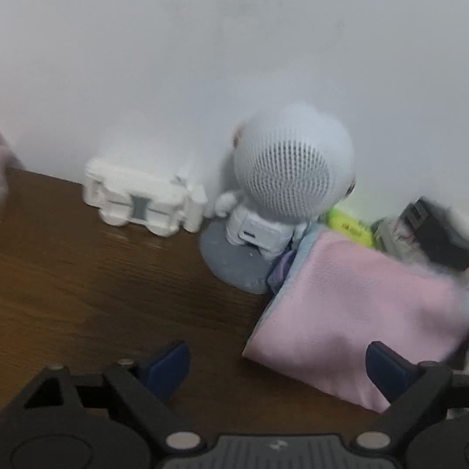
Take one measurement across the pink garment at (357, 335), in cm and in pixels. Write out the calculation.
True size ≈ 9.7 cm
Endpoints: (332, 394), (392, 258)
Size in pixels = √((392 - 332)² + (394 - 258)²) = 149 px
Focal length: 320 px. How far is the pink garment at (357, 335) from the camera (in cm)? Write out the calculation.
Depth = focal length × true size / size in pixels = 320 × 9.7 / 149 = 20.8 cm
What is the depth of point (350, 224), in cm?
26.8
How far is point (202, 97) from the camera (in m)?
0.213
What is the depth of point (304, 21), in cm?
17.5
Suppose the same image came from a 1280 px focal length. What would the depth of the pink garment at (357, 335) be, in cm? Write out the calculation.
Depth = focal length × true size / size in pixels = 1280 × 9.7 / 149 = 83.3 cm
